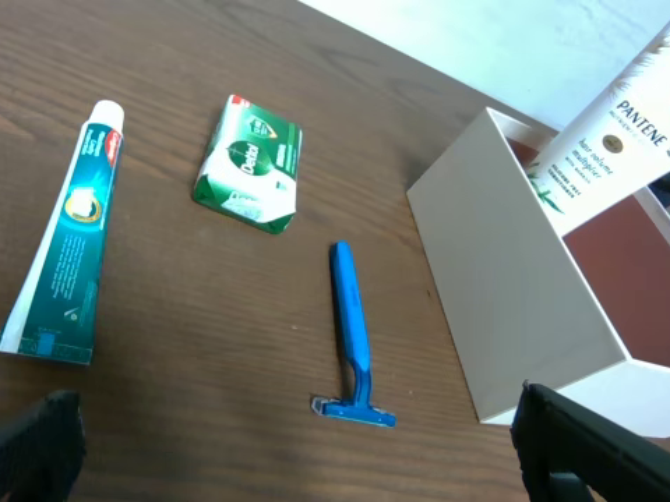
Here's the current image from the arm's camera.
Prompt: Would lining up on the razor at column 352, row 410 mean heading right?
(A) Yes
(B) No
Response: A

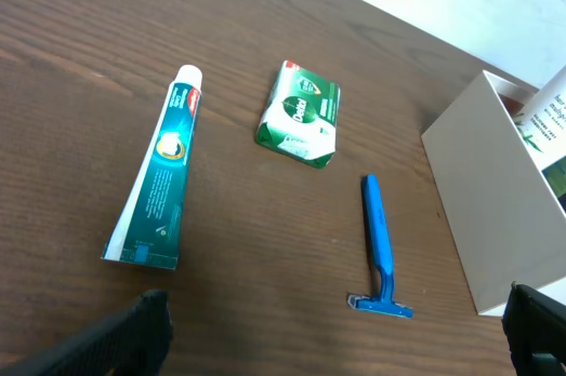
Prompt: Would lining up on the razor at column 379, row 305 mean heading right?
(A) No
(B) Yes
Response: B

